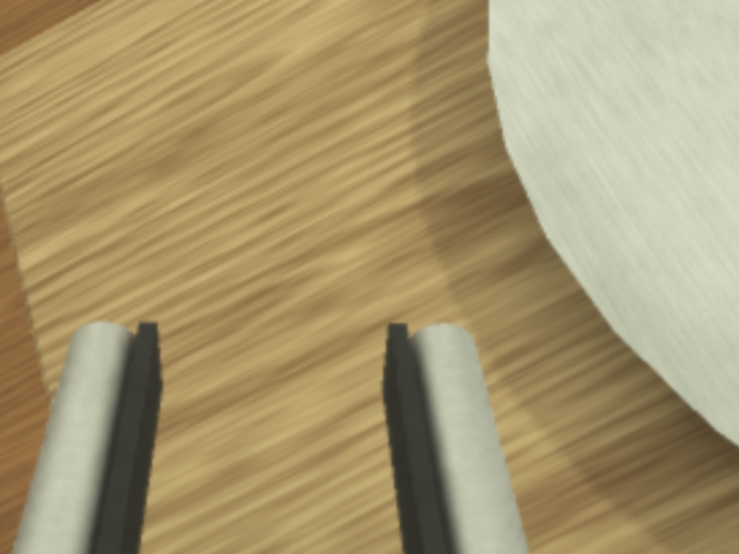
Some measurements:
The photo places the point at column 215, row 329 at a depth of 20.3 centimeters.
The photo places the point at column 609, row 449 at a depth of 17.2 centimeters.
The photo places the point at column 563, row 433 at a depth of 17.5 centimeters.
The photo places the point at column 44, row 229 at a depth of 22.8 centimeters.
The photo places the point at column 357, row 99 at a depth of 22.1 centimeters.
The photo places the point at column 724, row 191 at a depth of 17.7 centimeters.
